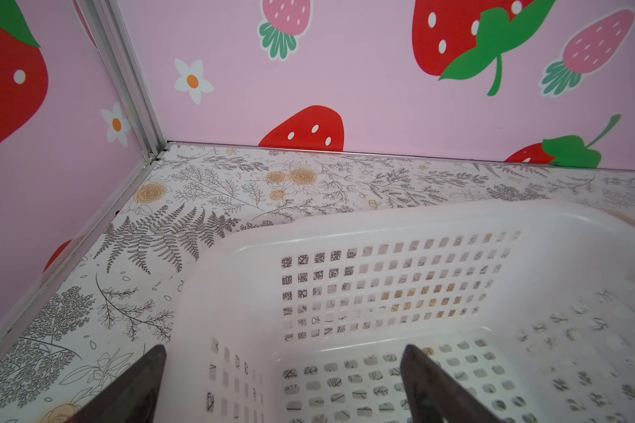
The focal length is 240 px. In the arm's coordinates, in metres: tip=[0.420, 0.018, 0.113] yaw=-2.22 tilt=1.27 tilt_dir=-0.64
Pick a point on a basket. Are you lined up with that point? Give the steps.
Basket: at (502, 284)
Where the gripper would land if lowered straight down: (285, 413)
Offset right in the picture ≈ 0.172 m
Offset up in the picture ≈ 0.069 m
Picture right, in the arm's axes = (cos(yaw), sin(yaw)) = (cos(-2.22), sin(-2.22)) = (-0.605, -0.797)
Picture up, in the arm's axes = (-sin(yaw), cos(yaw)) = (0.797, -0.605)
Move = offset right · picture right + offset up · picture up = 0.172 · (-0.605, -0.797) + 0.069 · (0.797, -0.605) = (-0.049, -0.179) m
Target = tip + move = (0.420, 0.018) + (-0.049, -0.179) = (0.371, -0.161) m
Distance to move = √((-0.049)² + (-0.179)²) = 0.186 m
Lined up (within 0.02 m)? 0.186 ≥ 0.02, so no
